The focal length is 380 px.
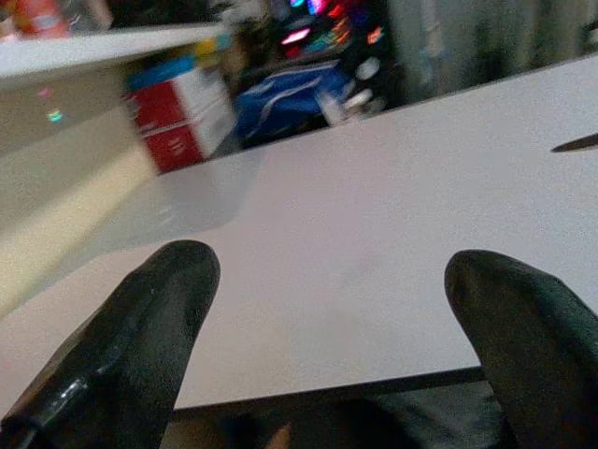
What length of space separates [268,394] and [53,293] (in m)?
0.416

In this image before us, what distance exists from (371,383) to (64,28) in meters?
0.690

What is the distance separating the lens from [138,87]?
0.906 metres

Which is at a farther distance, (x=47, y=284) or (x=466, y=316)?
(x=47, y=284)

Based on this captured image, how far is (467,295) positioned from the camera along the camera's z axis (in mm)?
94

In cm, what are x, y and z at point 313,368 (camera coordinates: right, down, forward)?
(0.7, 11.0, 29.3)

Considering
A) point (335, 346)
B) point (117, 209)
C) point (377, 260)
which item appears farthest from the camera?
point (117, 209)

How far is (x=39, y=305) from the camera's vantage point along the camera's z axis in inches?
20.33

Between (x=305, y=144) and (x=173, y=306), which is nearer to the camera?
(x=173, y=306)

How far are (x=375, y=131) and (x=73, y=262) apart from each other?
0.604m

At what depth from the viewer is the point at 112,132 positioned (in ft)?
2.793

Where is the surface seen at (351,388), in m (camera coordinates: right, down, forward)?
(0.033, 0.116, 0.269)

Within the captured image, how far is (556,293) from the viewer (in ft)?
0.229

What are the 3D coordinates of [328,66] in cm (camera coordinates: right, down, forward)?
(6.0, -39.8, 95.3)

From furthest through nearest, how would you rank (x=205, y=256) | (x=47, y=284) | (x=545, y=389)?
(x=47, y=284), (x=205, y=256), (x=545, y=389)

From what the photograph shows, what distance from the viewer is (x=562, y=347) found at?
6.3 cm

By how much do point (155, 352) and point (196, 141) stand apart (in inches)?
36.35

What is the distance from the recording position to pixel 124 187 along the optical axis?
849 millimetres

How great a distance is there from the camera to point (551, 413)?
0.216ft

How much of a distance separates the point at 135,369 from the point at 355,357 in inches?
9.78

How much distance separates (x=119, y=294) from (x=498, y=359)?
7.9cm

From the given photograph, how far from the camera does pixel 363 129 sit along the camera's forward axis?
0.807 meters

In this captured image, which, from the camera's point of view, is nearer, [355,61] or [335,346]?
[335,346]
